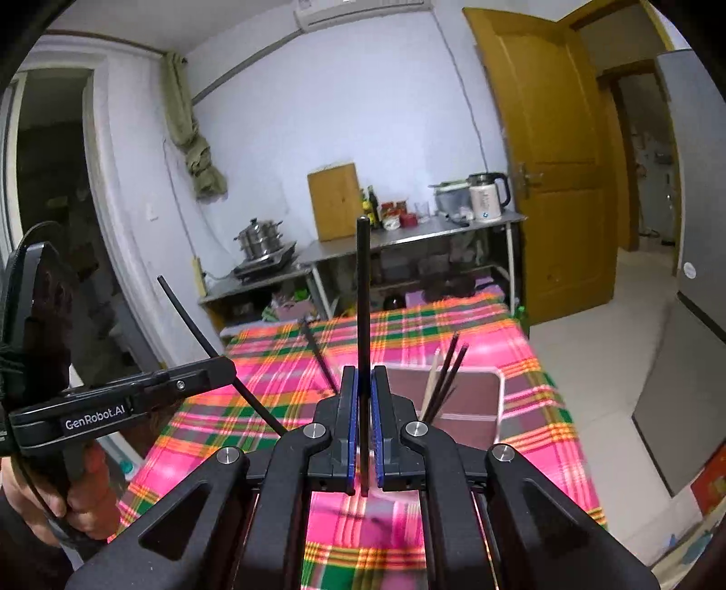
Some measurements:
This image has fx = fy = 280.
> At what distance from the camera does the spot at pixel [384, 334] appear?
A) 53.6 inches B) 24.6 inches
B
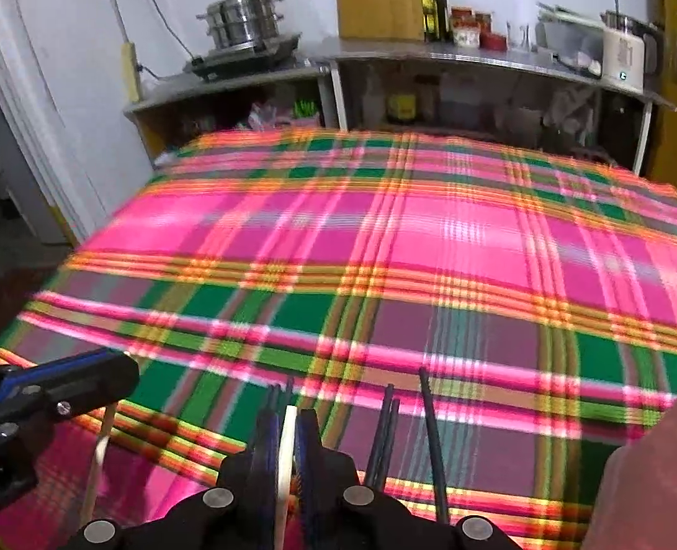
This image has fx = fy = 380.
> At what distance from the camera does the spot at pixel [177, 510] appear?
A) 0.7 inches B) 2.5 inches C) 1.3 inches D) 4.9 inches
B
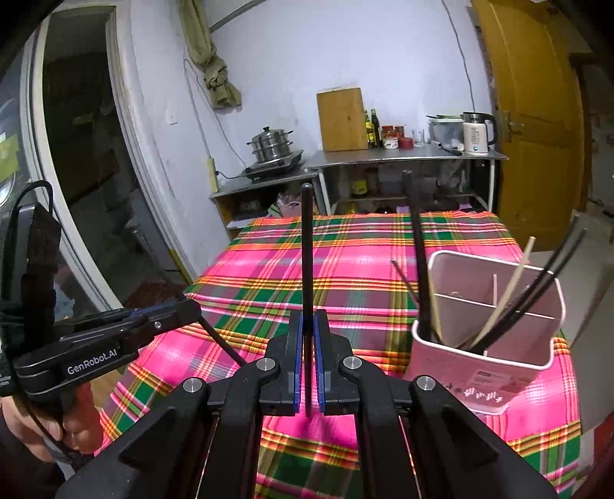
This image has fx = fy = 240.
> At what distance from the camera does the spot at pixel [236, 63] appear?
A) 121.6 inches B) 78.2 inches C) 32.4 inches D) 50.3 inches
D
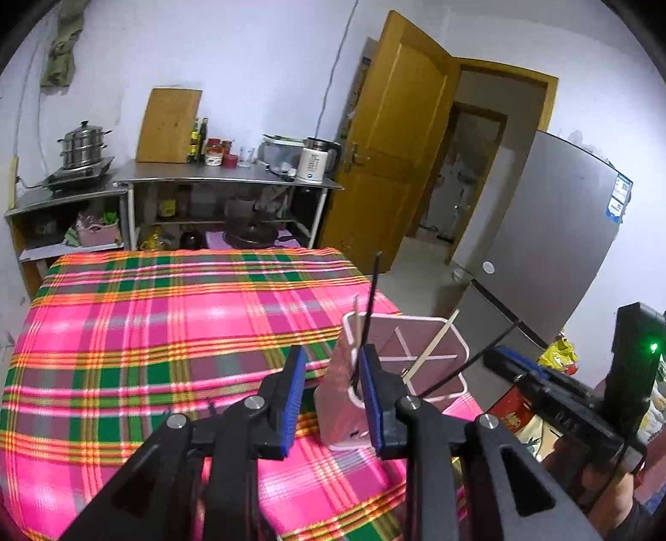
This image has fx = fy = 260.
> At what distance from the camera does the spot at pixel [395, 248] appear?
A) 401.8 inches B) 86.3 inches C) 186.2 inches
B
